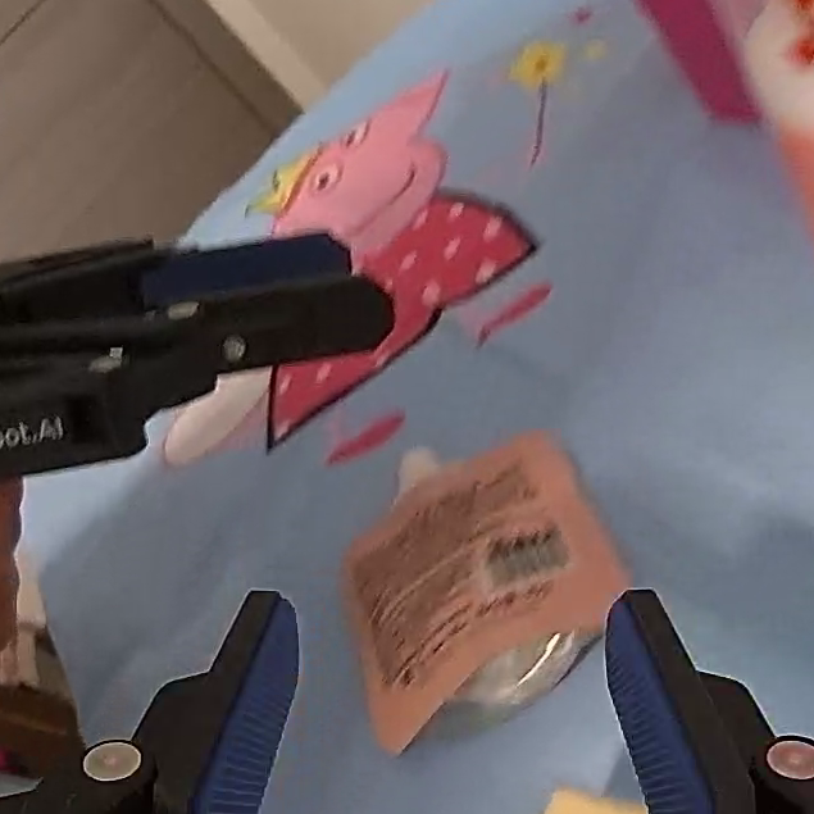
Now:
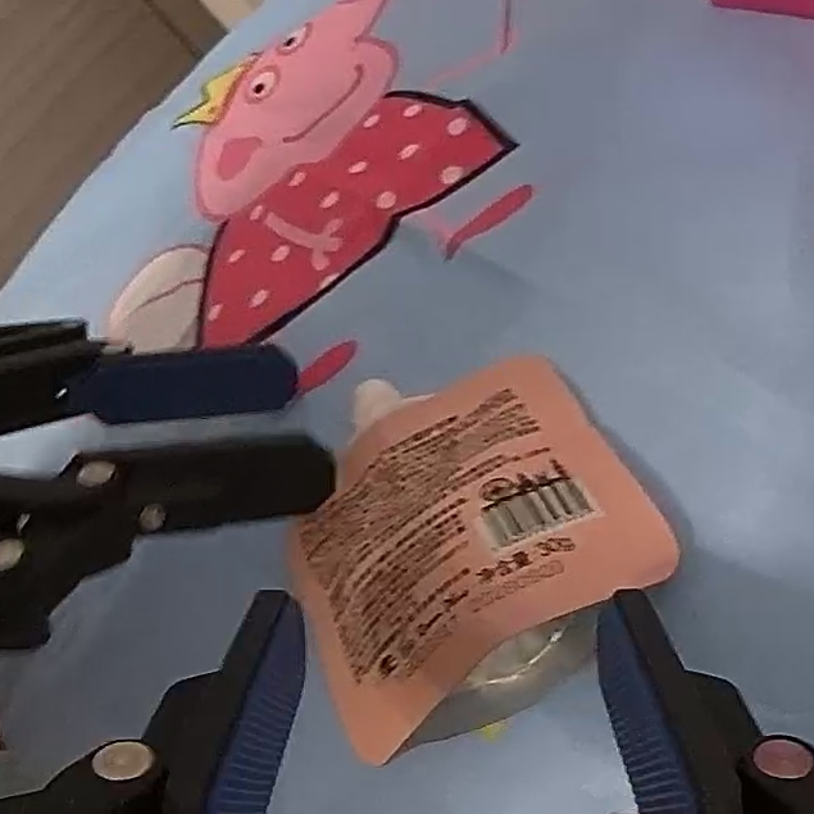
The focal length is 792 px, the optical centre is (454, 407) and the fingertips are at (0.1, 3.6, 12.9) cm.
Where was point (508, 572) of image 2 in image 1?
[499, 609]
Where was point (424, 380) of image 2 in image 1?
[456, 451]
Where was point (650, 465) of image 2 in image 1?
[618, 527]
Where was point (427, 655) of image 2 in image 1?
[435, 671]
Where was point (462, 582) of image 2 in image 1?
[465, 615]
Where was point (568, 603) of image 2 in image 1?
[543, 634]
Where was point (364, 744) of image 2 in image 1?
[386, 737]
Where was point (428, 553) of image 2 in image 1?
[444, 591]
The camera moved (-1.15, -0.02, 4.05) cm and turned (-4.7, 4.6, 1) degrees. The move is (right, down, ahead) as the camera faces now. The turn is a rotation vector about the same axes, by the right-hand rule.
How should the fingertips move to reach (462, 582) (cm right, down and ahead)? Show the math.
In image 1: (465, 615)
Lens distortion: small
With the camera's turn undone = (465, 615) rotated by (4.7, -4.6, -1) degrees = (405, 547)
Parallax in x = 405 - 462 = -57 px
Pixels from centre = 405 - 454 = -49 px
Depth = (focal length · move right - pixels from centre · move ahead) / parallax = (792 · (-1.15) - (-49) · 4.05) / (-57) = (-910.8 - (-198.45)) / (-57) = -712.35 / (-57) = 12.5 cm
Right of the camera = (x - centre x) · depth / focal length = (462 - 454) · 12.5 / 792 = 0.1 cm
Down from the camera = (y - centre y) · depth / focal length = (582 - 407) · 12.5 / 792 = 2.8 cm
From the fingertips = (right, down, depth) - fingertips = (0.1, 2.8, 12.5) - (0.1, 3.6, 12.9) = (0.0, -0.8, -0.4) cm
If I closed now, would that point be between the fingertips? yes
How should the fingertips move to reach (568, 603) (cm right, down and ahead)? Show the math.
In image 1: (543, 634)
Lens distortion: small
With the camera's turn undone = (543, 634) rotated by (4.7, -4.6, -1) degrees = (481, 563)
Parallax in x = 481 - 568 = -87 px
Pixels from centre = 481 - 454 = 27 px
Depth = (focal length · move right - pixels from centre · move ahead) / parallax = (792 · (-1.15) - 27 · 4.05) / (-87) = (-910.8 - 109.35) / (-87) = -1020.15 / (-87) = 11.7 cm
Right of the camera = (x - centre x) · depth / focal length = (568 - 454) · 11.7 / 792 = 1.7 cm
Down from the camera = (y - centre y) · depth / focal length = (603 - 407) · 11.7 / 792 = 2.9 cm
From the fingertips = (right, down, depth) - fingertips = (1.7, 2.9, 11.7) - (0.1, 3.6, 12.9) = (1.6, -0.7, -1.2) cm
If I closed now, would that point be between the fingertips? yes
